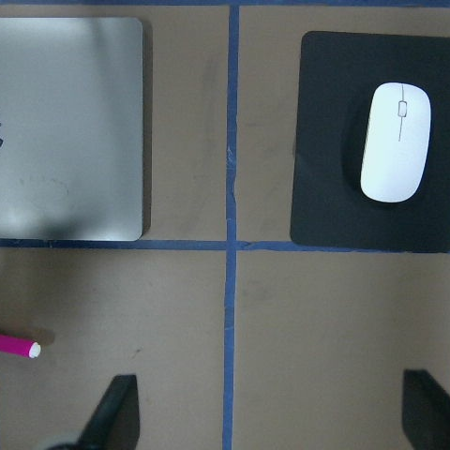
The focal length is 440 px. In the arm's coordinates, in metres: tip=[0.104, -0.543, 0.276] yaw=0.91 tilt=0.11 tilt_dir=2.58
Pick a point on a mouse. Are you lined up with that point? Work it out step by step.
Mouse: at (397, 141)
Where the gripper would land: (251, 280)
Gap right in the image: about 0.138 m
Gap up in the image: about 0.132 m
Image right, in the arm's axes = (cos(yaw), sin(yaw)) = (cos(0.91), sin(0.91)) = (0.614, 0.790)
Image up, in the arm's axes = (-sin(yaw), cos(yaw)) = (-0.790, 0.614)
Move = gap right * image right + gap up * image up = 0.138 * (0.614, 0.790) + 0.132 * (-0.790, 0.614) = (-0.020, 0.190) m
Target = tip + move = (0.104, -0.543) + (-0.020, 0.190) = (0.084, -0.353) m
Length of the move = sqrt((-0.020)^2 + 0.190^2) = 0.191 m
Lined up (within 0.02 m)? 0.191 >= 0.02, so no
